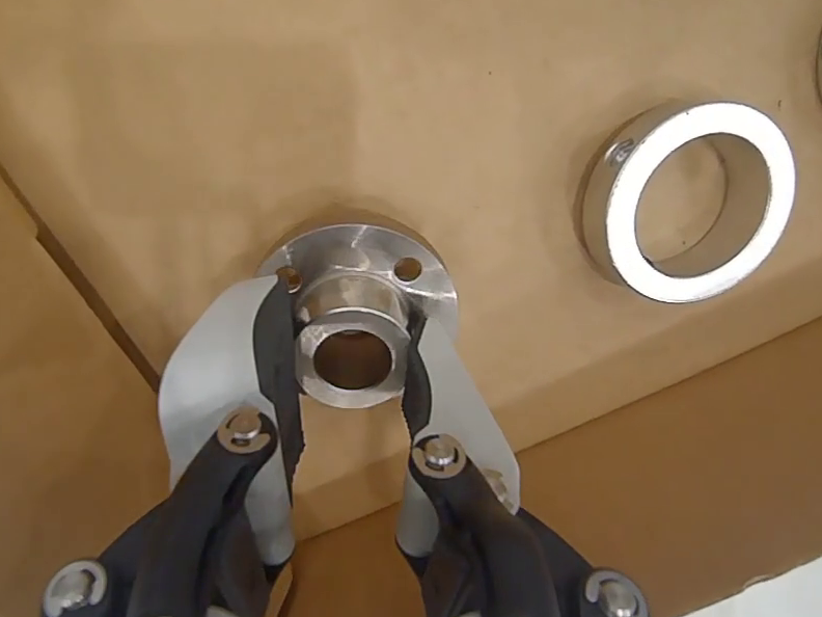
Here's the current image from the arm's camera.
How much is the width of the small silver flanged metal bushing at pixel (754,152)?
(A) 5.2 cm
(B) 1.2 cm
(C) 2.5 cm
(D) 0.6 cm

(A) 5.2 cm

